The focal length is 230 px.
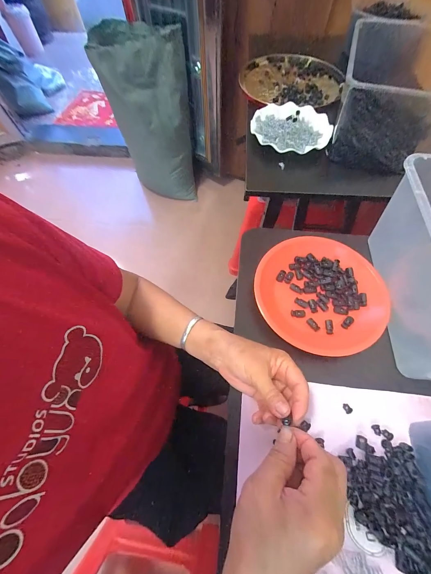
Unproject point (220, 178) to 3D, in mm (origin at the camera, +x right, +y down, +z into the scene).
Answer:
(36, -767, 1628)

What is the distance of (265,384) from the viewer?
0.849ft

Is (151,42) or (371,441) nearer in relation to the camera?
(371,441)

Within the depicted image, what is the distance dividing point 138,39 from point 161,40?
0.100 meters

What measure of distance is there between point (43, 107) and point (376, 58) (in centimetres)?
237.8

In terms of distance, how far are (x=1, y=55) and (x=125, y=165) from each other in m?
1.161

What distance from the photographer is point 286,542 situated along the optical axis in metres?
0.159

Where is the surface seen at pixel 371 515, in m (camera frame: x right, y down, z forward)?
(0.172, 0.251, 0.253)

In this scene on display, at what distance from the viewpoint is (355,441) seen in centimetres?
28.5

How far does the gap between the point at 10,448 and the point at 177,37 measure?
1.370 metres

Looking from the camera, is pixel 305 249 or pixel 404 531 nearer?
pixel 404 531

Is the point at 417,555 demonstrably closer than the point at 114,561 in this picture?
Yes

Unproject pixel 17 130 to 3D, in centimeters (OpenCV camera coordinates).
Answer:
(-137.1, -108.2, 159.9)

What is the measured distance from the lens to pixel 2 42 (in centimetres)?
164.2

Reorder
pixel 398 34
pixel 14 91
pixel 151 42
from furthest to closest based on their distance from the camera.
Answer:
pixel 14 91, pixel 151 42, pixel 398 34

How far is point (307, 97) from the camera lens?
0.633 meters

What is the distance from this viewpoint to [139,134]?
1.203 m

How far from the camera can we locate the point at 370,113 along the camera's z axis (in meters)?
0.437

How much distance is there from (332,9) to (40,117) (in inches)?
82.52

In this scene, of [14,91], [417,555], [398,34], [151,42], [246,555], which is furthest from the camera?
[14,91]

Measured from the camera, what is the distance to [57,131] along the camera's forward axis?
1699mm

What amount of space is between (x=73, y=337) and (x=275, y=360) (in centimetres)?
22.6

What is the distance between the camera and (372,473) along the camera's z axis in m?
0.268
